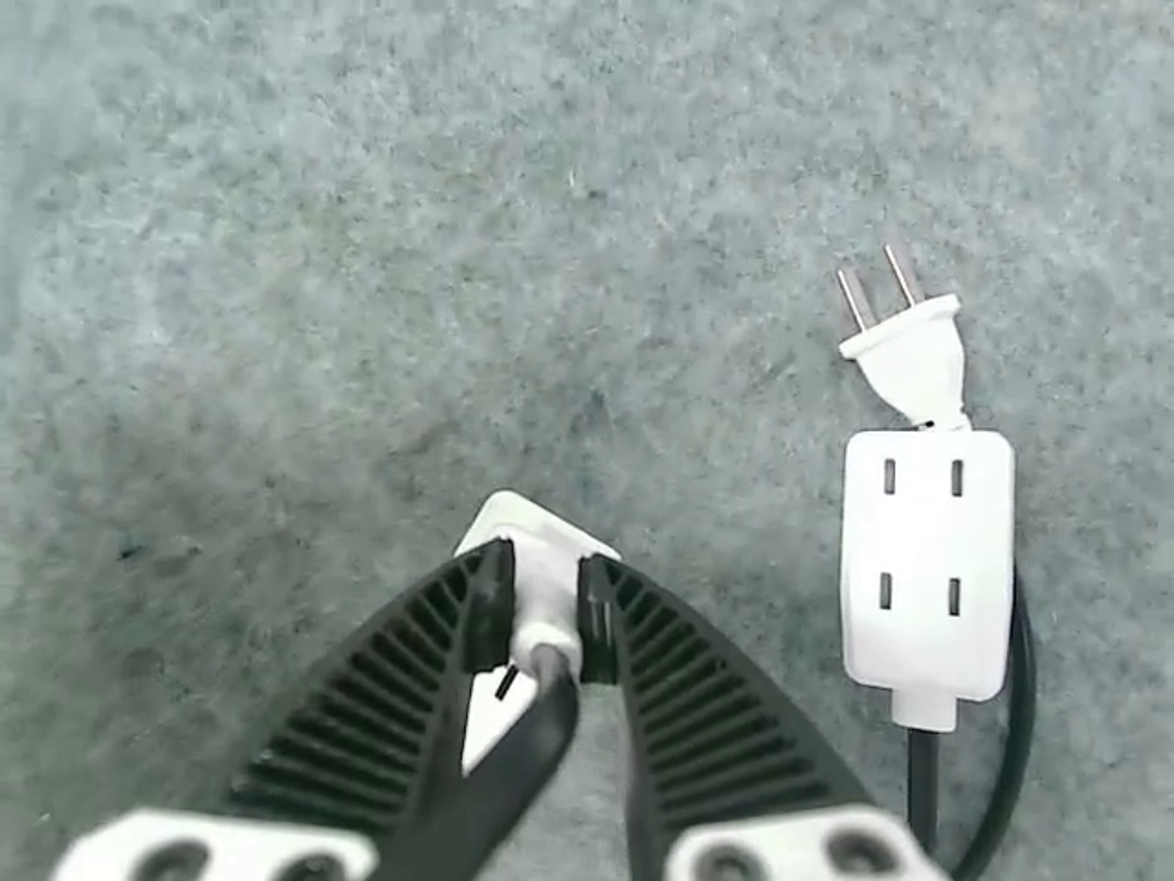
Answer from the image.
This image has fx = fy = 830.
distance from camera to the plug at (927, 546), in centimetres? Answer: It's roughly 15.8 cm from the lens.
